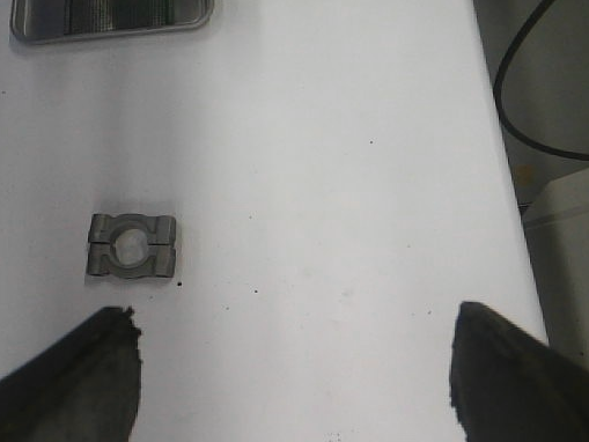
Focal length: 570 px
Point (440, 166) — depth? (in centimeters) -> 36.1 centimeters
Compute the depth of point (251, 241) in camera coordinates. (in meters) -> 0.354 meters
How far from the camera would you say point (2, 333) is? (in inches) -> 13.6 inches
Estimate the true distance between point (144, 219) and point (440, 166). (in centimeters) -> 18.9 centimeters
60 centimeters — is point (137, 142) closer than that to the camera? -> Yes
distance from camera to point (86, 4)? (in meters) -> 0.407 meters
